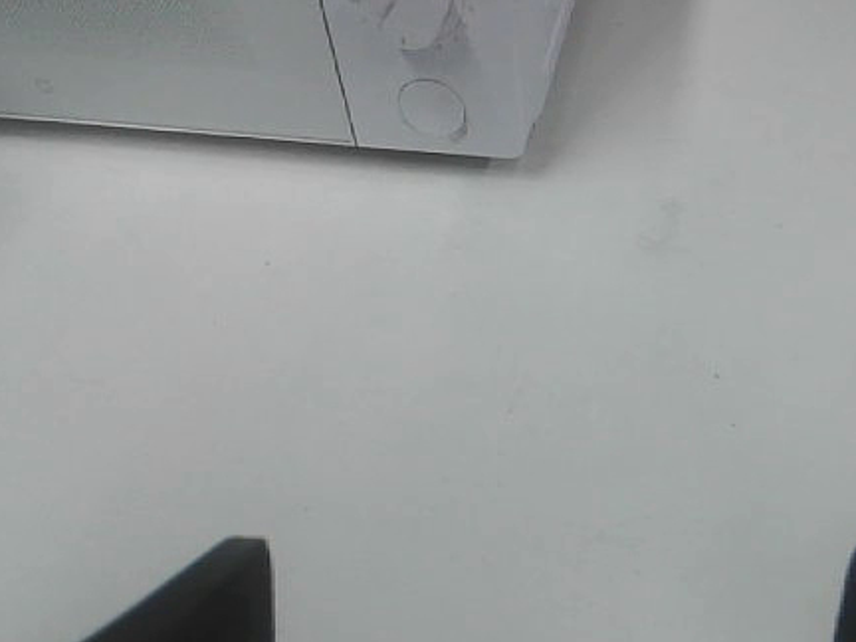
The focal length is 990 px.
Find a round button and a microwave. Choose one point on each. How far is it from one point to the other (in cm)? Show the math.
Round button: pixel (430, 106), depth ~ 50.0 cm
Microwave: pixel (405, 34), depth ~ 45.4 cm
Difference across the image ~ 2.1 cm
Depth difference = 50.0 - 45.4 = 4.6 cm
Distance = sqrt(difference across the image**2 + depth difference**2) = sqrt(2.1**2 + 4.6**2) = 5.1 cm
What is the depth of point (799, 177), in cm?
52.6
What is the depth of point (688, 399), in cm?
43.5
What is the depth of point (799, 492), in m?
0.403
